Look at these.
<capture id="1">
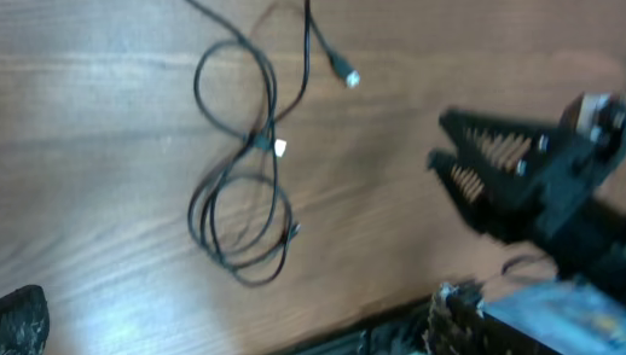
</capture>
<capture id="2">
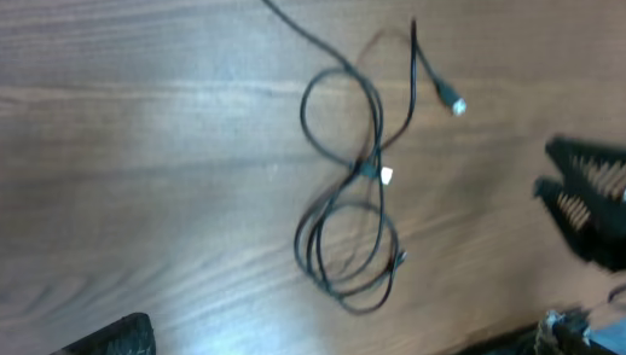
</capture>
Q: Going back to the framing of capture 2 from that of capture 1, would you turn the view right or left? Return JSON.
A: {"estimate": "left"}
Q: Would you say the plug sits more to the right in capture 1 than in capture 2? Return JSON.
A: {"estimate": "no"}
